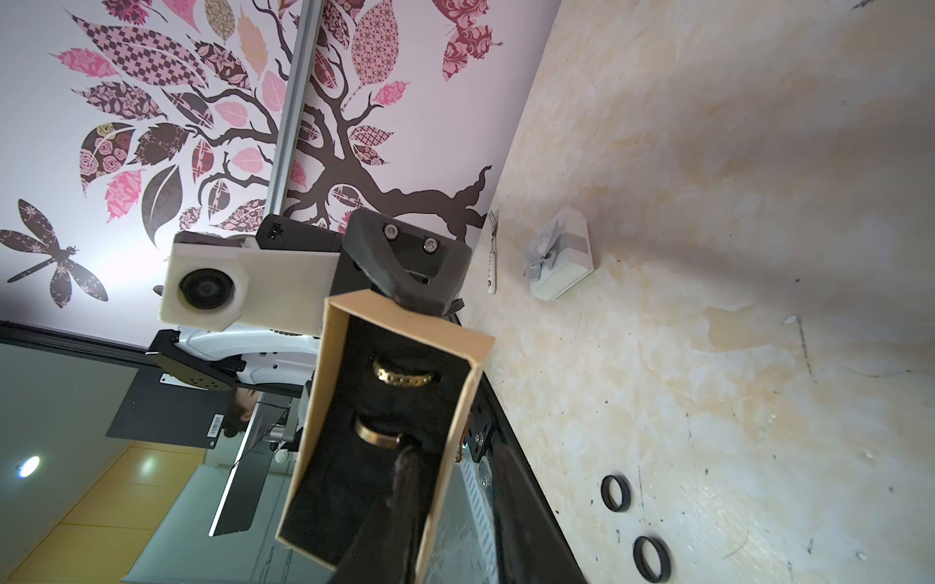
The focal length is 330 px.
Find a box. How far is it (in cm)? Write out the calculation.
Position in the image: (563, 264)
Edge pixels: (552, 220), (563, 293)
Size in the image = sqrt((563 - 552)**2 + (293 - 220)**2) = 74 px
Actual size ~ 8.0 cm
Depth = focal length * actual size / size in the image = 330 * 8.0 / 74 = 35.7 cm
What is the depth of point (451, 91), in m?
0.712
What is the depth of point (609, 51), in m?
0.437
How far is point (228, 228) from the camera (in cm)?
69.0
